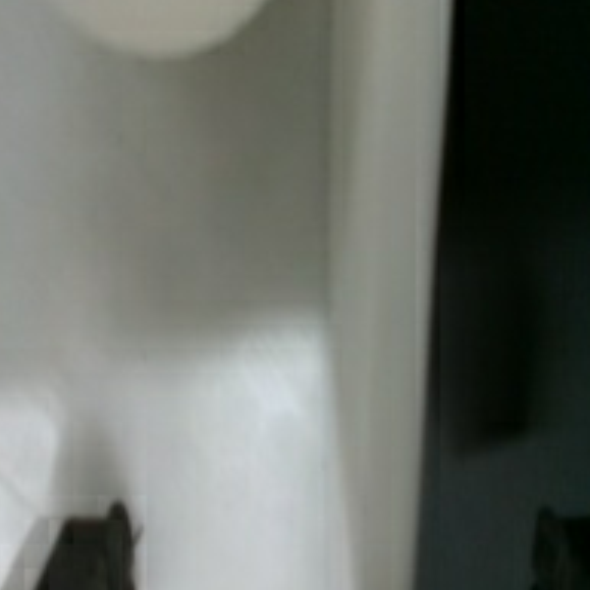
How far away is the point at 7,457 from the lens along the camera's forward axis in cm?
8.8

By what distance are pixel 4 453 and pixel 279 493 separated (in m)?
0.051

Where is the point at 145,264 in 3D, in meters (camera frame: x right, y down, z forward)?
(-0.026, -0.003, 0.083)

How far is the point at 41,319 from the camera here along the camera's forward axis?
0.273ft

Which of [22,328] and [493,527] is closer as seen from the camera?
[22,328]

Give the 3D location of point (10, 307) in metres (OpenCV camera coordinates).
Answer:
(-0.048, 0.001, 0.082)

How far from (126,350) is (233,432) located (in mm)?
21

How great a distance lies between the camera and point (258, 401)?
0.300ft

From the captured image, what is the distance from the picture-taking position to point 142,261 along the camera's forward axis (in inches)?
3.26

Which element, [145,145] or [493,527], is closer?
[145,145]

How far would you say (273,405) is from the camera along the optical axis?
3.60 inches

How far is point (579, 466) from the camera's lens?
0.103 meters

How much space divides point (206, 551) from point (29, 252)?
0.046 m

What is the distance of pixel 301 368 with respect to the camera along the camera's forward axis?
0.090 m

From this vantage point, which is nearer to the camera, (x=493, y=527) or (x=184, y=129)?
(x=184, y=129)

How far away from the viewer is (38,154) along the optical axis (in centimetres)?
7.7

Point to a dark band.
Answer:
[533,264]
